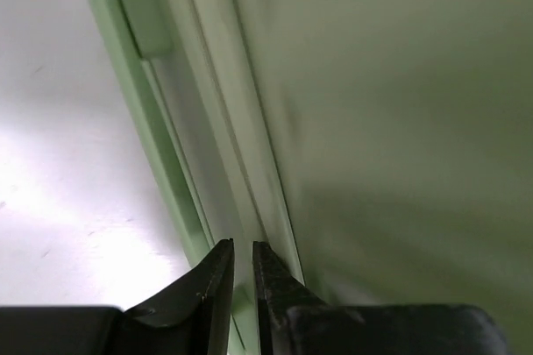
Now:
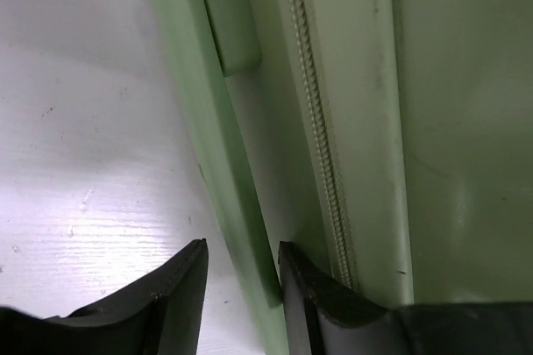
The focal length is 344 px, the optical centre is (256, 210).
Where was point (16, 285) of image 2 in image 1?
[18, 216]
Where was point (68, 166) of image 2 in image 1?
[59, 116]
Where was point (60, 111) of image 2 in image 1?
[51, 69]
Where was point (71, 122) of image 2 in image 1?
[61, 78]
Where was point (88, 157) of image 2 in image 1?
[75, 109]
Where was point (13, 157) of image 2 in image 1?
[13, 106]
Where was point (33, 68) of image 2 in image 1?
[28, 32]
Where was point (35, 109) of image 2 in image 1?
[30, 66]
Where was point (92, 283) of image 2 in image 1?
[82, 221]
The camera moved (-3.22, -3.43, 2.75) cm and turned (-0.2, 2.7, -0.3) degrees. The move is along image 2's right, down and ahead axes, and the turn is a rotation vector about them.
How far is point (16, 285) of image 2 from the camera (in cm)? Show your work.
Match in image 1: (18, 216)
Lens distortion: small
With the camera's turn undone = (18, 216) rotated by (0.2, -2.7, 0.3) degrees = (-7, 214)
Shift in y = 214 - 285 = -71 px
Pixels from centre = 214 - 210 = 4 px
Depth = (focal length * move down - pixels from centre * move ahead) / shift = (344 * (-3.43) - 4 * 2.75) / (-71) = (-1179.92 - 11) / (-71) = -1190.92 / (-71) = 16.8 cm
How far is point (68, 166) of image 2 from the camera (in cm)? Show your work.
Match in image 1: (59, 116)
Lens distortion: small
With the camera's turn undone = (59, 116) rotated by (0.2, -2.7, 0.3) degrees = (37, 111)
Shift in y = 111 - 166 = -55 px
Pixels from centre = 111 - 210 = -99 px
Depth = (focal length * move down - pixels from centre * move ahead) / shift = (344 * (-3.43) - (-99) * 2.75) / (-55) = (-1179.92 - (-272.25)) / (-55) = -907.67 / (-55) = 16.5 cm
